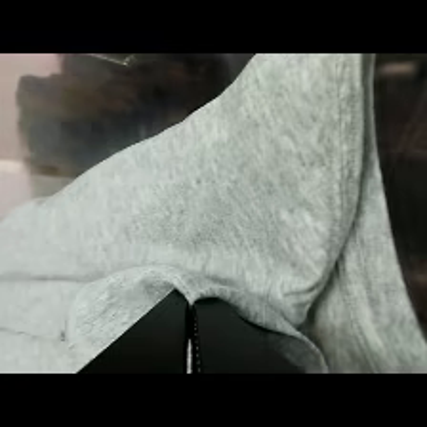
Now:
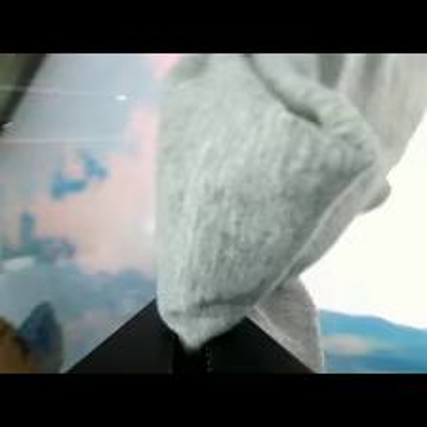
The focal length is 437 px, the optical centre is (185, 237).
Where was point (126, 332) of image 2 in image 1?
on the gripper
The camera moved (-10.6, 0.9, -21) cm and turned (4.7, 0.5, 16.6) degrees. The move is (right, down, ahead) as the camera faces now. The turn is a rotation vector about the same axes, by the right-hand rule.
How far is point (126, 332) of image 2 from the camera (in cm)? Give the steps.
In image 1: it moves with the camera, so can't triangulate
Depth: about 16.6 cm
